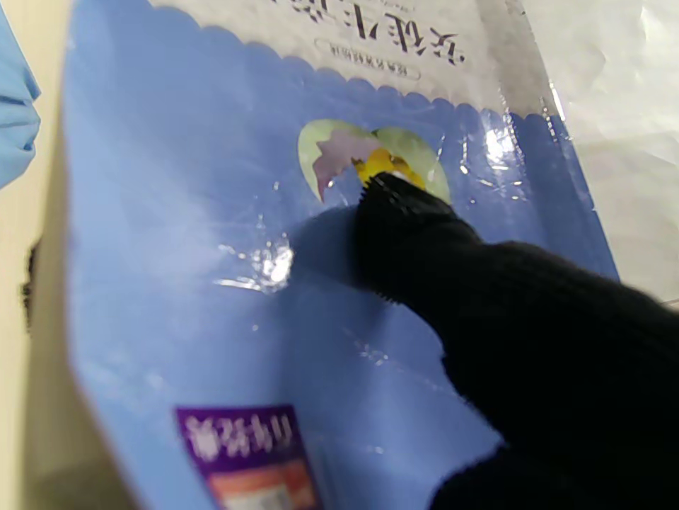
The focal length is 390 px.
Question: which is nearer, the point at (5,191) or the point at (631,130)
Answer: The point at (5,191) is closer.

Question: What depth would a depth sensor at the camera report for the point at (42,44)?
Answer: Somewhere near 16.3 inches.

Question: Distance of the point at (628,232) relative to the point at (5,191)?
Answer: Roughly 27.2 inches.

